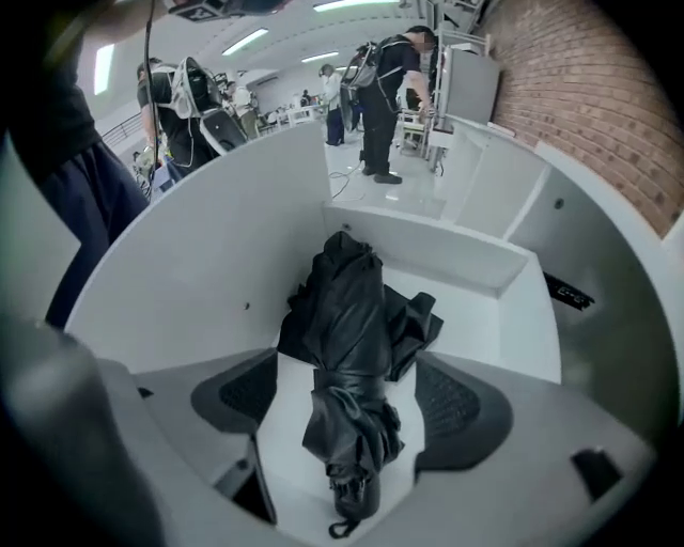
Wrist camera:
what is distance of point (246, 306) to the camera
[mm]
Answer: 145 mm
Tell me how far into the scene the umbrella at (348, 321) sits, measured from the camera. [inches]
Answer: 5.6 in
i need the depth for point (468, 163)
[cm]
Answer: 65.1 cm
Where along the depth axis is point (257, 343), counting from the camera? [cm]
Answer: 17.0 cm
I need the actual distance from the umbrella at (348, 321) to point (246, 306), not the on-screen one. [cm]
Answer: 10.3 cm
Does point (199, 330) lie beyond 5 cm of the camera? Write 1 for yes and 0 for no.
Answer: 1
